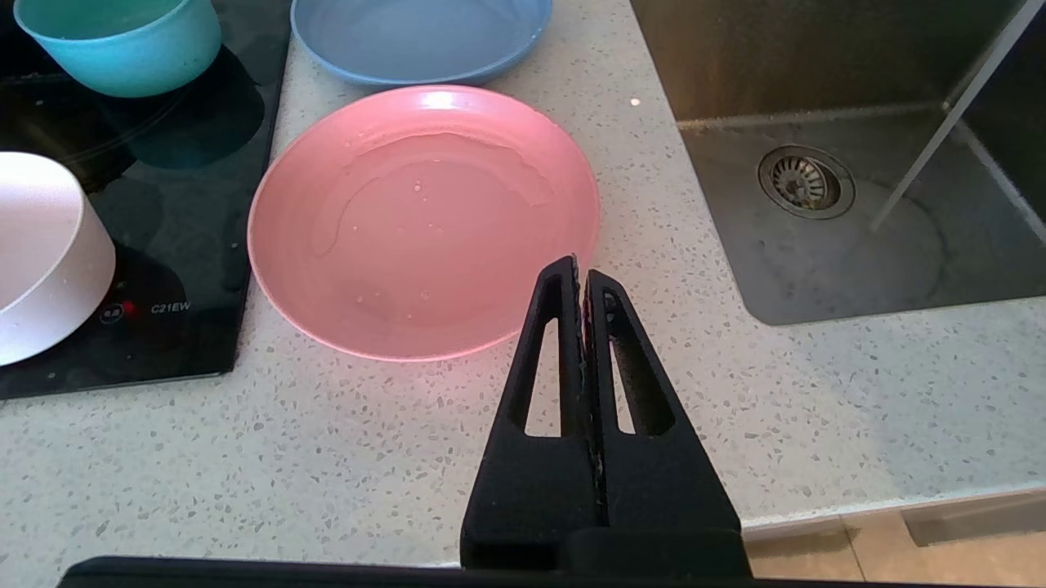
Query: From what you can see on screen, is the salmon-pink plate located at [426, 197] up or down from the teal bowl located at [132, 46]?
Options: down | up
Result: down
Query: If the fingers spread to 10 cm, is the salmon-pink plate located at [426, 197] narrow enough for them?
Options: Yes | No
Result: No
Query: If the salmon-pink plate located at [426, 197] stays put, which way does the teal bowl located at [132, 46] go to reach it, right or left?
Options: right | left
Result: right
